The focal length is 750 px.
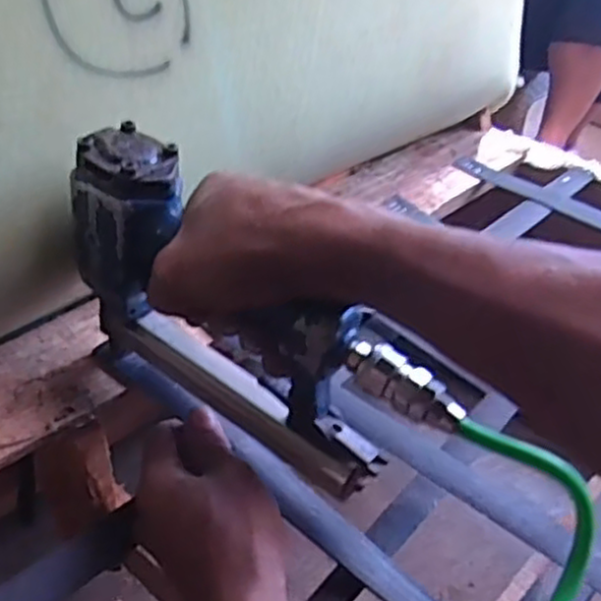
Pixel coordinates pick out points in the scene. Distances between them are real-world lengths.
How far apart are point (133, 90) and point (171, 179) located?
0.083 metres

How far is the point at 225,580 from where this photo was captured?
35.6cm

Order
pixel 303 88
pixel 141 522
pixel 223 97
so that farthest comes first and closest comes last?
pixel 303 88 → pixel 223 97 → pixel 141 522

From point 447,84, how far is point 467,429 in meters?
0.416

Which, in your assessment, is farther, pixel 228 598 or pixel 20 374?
pixel 20 374

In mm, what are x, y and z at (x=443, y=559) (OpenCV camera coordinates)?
(141, 255, 734)

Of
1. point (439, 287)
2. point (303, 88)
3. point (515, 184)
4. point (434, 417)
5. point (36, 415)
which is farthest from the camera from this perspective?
point (515, 184)

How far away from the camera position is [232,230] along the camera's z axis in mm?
329

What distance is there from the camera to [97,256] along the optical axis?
0.405 metres

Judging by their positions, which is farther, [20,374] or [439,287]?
[20,374]

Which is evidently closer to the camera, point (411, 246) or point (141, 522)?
point (411, 246)

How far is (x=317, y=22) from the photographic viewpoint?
528mm

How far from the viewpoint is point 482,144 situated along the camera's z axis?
767mm

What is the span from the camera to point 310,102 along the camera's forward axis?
54.0 centimetres

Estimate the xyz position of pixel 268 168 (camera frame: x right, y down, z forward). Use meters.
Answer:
(-0.023, -0.092, 0.527)

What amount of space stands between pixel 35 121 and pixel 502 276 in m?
0.258

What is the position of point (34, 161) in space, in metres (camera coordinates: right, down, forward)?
(-0.141, -0.074, 0.392)

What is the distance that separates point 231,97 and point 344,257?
22.7 centimetres

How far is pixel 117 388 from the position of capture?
0.456 metres

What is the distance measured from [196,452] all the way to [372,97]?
32.1cm

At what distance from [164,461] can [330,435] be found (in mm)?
95

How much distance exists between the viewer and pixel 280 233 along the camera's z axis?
314 mm

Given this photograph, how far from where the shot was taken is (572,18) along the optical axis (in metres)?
1.286
